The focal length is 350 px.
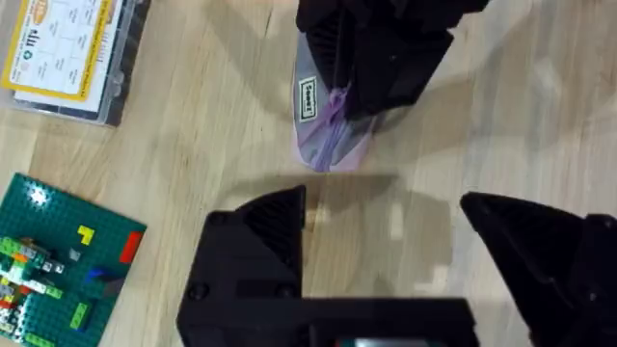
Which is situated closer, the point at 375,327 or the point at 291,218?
the point at 375,327

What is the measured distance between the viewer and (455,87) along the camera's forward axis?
1.204ft

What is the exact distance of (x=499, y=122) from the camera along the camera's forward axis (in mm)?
361

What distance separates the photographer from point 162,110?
0.383 meters

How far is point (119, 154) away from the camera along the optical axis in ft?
1.253

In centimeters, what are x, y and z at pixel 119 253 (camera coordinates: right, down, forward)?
(-19.5, 7.9, 36.7)

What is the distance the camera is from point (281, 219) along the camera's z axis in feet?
0.550

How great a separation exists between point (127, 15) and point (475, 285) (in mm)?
447

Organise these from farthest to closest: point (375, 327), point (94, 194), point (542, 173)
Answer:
1. point (94, 194)
2. point (542, 173)
3. point (375, 327)

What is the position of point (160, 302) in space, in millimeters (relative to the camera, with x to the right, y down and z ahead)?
(-151, 130, 365)

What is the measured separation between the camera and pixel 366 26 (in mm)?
198

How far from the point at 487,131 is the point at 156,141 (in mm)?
349

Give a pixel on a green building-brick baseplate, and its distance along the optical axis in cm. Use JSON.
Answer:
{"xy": [60, 257], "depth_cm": 36.9}

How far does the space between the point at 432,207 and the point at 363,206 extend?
69 mm

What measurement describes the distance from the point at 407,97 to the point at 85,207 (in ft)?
1.135

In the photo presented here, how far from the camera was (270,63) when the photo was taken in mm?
380

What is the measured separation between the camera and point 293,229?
164mm

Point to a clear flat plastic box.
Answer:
(72,53)

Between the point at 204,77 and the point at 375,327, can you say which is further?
the point at 204,77
